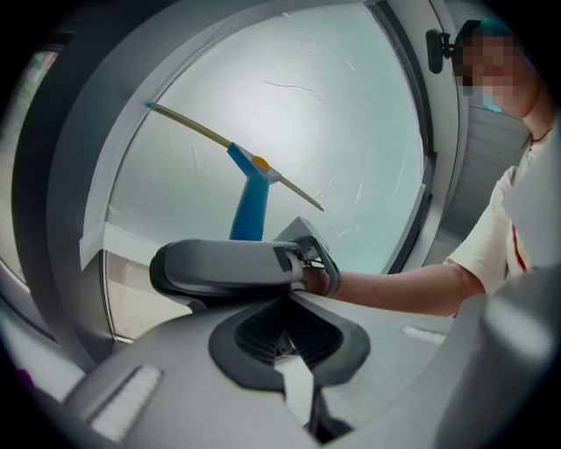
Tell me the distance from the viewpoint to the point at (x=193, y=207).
The camera is 7.2 in from the point at (x=193, y=207).
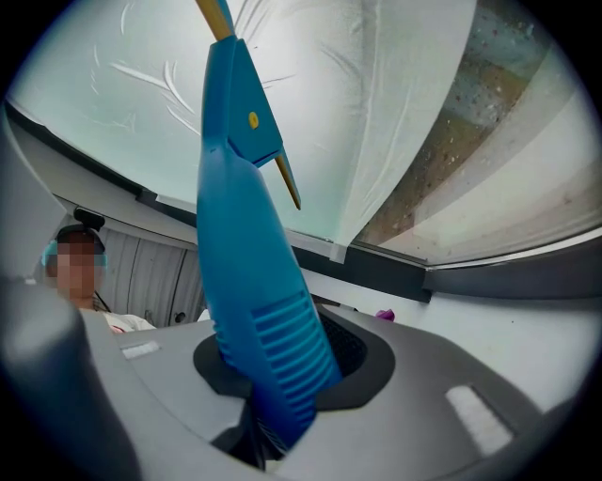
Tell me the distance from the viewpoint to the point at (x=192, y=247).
The camera is 72.6 in from the point at (x=192, y=247).
